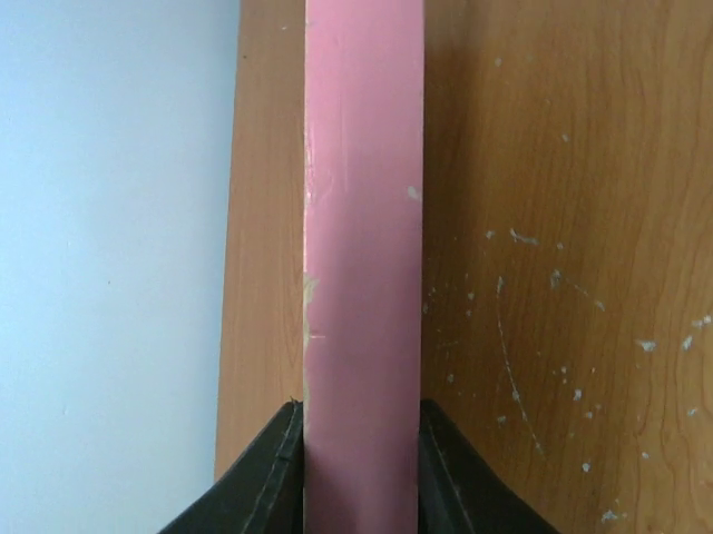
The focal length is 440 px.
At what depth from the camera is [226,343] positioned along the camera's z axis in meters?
0.634

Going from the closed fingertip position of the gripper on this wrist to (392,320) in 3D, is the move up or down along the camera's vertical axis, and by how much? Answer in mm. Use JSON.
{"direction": "up", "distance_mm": 25}

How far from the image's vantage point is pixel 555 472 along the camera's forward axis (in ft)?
0.854

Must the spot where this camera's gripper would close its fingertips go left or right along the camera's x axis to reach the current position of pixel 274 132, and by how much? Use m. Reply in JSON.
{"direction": "left", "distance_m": 0.095}

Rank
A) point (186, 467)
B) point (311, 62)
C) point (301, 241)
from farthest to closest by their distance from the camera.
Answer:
1. point (186, 467)
2. point (301, 241)
3. point (311, 62)

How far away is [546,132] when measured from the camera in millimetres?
263

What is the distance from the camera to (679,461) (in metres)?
0.213

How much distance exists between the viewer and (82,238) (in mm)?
540

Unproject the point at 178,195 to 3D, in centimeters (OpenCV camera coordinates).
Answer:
(-24.3, -10.2, 60.7)

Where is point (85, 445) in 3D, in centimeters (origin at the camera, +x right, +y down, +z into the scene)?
(-35.7, 23.7, 57.6)

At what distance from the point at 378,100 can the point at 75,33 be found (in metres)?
0.592

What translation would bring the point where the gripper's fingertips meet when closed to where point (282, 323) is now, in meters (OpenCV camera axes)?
(-0.083, 0.029, 0.415)

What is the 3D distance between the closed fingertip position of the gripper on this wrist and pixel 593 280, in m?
0.201

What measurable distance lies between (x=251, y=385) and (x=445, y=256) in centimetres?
36.1

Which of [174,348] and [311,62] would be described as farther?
[174,348]

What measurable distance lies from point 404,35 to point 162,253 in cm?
59.0

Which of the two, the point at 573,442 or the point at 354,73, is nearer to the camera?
the point at 354,73

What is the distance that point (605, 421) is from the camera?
0.783 ft

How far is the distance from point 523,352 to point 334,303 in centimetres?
23.0

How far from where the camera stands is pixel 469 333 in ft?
1.010

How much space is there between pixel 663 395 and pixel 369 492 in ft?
0.684

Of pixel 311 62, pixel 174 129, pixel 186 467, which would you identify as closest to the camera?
pixel 311 62

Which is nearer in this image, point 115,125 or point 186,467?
point 115,125

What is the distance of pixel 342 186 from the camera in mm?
82

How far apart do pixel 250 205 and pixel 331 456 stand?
0.520 metres

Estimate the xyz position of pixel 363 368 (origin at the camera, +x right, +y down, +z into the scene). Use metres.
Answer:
(0.002, 0.019, 0.081)

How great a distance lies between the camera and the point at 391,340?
0.081 m
